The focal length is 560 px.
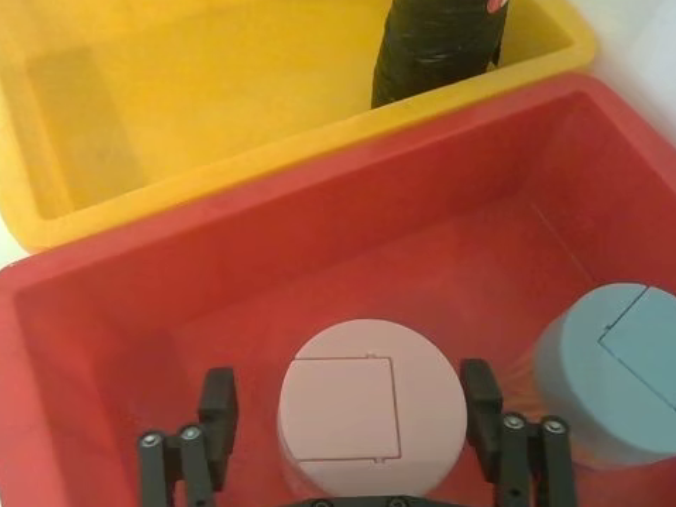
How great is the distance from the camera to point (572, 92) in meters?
0.220

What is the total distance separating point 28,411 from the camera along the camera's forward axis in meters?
0.146

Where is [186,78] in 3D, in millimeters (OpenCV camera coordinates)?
(-82, -94, 301)

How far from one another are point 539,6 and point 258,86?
14.3 cm

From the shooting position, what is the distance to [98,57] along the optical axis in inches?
11.89

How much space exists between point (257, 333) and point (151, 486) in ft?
0.333

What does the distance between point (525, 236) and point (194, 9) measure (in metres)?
0.221

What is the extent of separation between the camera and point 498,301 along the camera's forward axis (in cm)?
24.3

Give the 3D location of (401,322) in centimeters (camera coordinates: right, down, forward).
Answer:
(2.7, 3.0, 23.6)

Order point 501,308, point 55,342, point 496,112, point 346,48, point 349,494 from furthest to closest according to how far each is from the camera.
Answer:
1. point 346,48
2. point 501,308
3. point 496,112
4. point 55,342
5. point 349,494

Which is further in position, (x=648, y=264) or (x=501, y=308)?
(x=501, y=308)

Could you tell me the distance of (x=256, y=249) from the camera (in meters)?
0.208

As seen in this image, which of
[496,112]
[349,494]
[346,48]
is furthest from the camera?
[346,48]

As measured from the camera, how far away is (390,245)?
25.2 centimetres

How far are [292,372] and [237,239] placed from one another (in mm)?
68

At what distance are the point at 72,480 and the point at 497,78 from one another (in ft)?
0.657

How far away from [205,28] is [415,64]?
14.9cm

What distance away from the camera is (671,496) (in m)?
0.205

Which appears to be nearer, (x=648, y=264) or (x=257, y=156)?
(x=257, y=156)

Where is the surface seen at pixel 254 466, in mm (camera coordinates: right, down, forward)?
(-32, 81, 207)

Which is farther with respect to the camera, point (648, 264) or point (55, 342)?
point (648, 264)

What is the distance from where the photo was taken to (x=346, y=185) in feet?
0.660

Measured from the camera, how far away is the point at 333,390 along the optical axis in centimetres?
14.2
